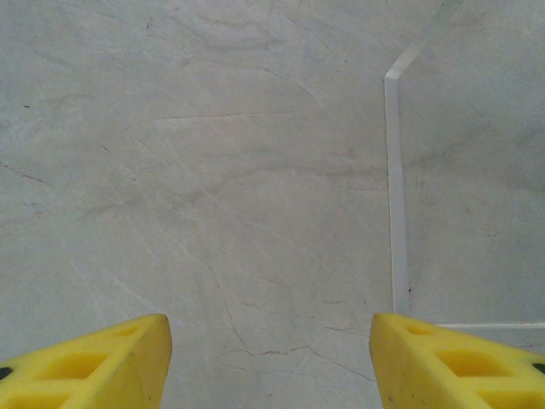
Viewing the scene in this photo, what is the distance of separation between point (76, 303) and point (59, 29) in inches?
7.40

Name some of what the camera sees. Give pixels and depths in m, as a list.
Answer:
- thin white strip [393, 196]: 0.249 m

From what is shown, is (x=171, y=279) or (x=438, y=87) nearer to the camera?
(x=171, y=279)

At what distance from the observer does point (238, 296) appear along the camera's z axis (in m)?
0.200

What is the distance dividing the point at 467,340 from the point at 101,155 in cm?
21.0

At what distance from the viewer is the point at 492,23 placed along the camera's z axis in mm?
353

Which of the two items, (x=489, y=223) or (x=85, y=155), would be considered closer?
(x=85, y=155)

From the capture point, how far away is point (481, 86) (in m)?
0.315

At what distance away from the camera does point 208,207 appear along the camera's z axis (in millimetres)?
214

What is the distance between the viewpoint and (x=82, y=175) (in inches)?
7.94

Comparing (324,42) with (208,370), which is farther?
(324,42)

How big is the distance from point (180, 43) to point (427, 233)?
9.17 inches

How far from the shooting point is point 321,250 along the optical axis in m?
0.221

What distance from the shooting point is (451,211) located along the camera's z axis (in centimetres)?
25.7

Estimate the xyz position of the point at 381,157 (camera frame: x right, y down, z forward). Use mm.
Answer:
(88, -37, 259)

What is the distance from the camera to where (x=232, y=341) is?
191mm

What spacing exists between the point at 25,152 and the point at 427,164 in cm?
28.2

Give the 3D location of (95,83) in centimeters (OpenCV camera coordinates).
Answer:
(-11.6, -8.2, 22.4)
